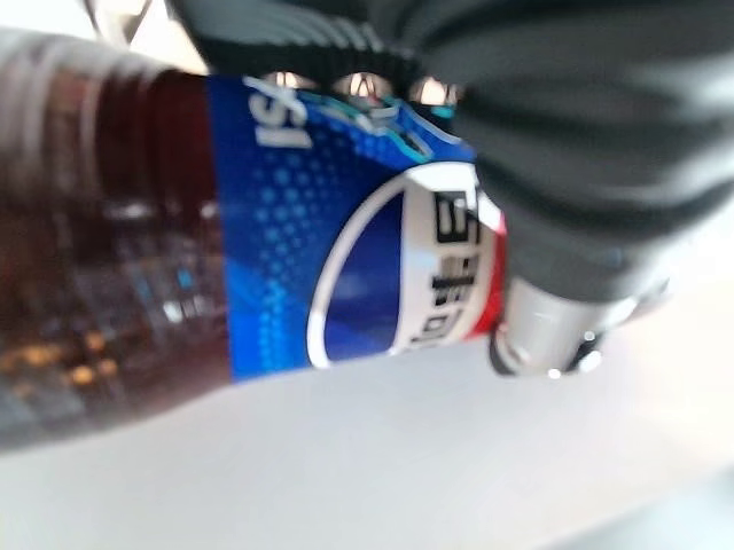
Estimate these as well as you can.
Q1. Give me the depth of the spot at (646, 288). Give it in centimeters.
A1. About 6.8 centimeters.

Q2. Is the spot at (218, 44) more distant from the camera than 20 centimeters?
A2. nope

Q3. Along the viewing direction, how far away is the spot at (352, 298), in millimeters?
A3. I'd estimate 79 millimeters.

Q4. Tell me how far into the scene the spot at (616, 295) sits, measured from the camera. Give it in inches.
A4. Its depth is about 2.6 inches.

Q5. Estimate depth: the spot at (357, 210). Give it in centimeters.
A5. It's 7.5 centimeters away.

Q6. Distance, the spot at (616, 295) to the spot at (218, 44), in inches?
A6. It's about 3.6 inches.

